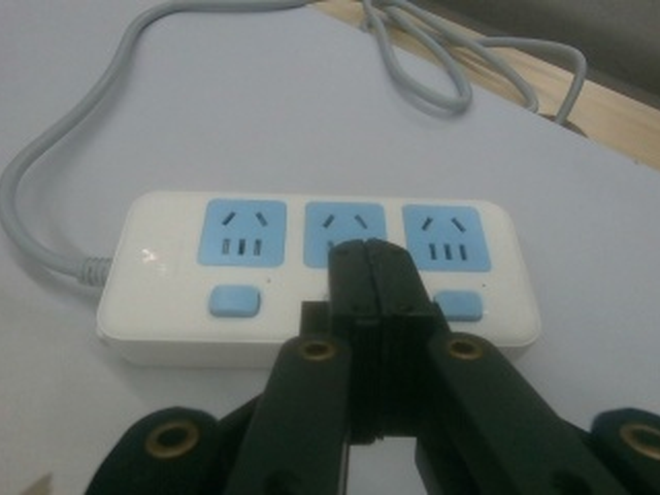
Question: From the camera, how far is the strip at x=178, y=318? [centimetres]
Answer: 16.2 centimetres

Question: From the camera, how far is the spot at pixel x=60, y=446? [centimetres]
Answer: 16.2 centimetres

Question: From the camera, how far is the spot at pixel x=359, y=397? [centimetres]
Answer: 8.2 centimetres

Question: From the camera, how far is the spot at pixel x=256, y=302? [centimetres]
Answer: 16.5 centimetres

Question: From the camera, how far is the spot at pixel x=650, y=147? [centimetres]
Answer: 30.9 centimetres

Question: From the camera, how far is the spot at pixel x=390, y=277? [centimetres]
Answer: 9.7 centimetres

